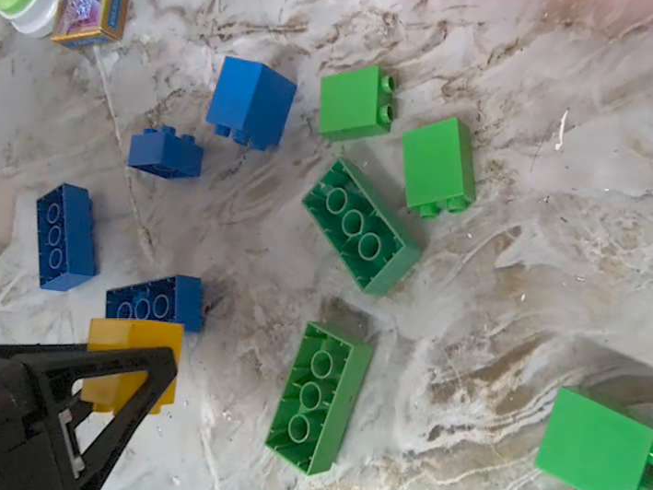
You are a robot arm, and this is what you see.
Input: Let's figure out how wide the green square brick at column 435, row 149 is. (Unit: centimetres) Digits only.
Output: 3.5
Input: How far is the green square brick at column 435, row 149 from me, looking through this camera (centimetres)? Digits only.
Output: 31.0
